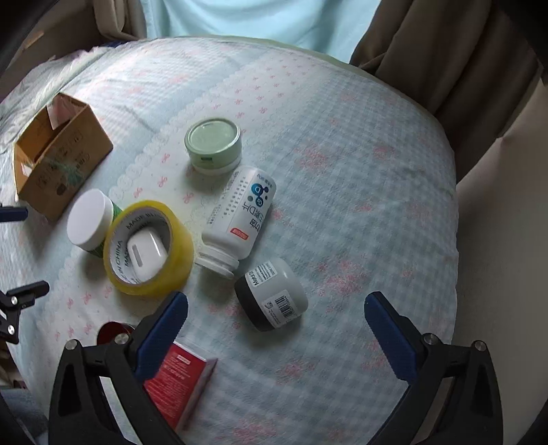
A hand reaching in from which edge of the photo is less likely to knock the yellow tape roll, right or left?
Right.

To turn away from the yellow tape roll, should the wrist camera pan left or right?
Right.

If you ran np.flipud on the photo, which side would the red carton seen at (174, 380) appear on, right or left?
Left.

